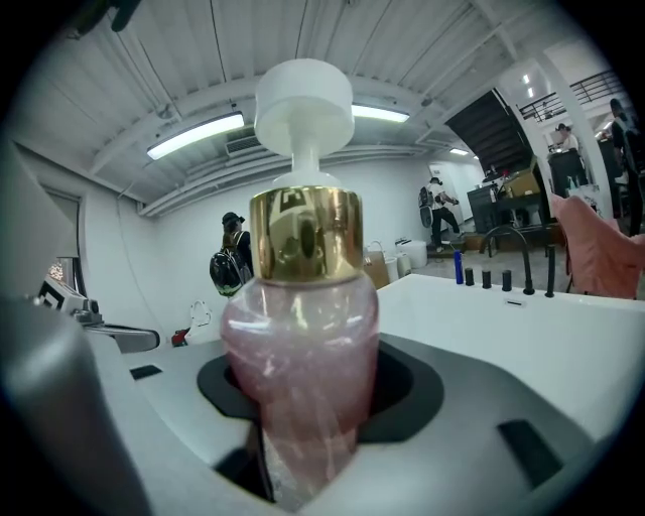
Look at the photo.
- If you stretched a string from the spot at (x=230, y=152) straight to the spot at (x=393, y=191), how long would it be? A rough figure will do.
- My estimate is 3.4m.
- closer to camera: the spot at (x=413, y=146) or the spot at (x=230, y=152)?
- It looks like the spot at (x=230, y=152) is nearer.
- Give me the depth of the spot at (x=202, y=296). A rough figure will do.
- Approximately 2.2m.
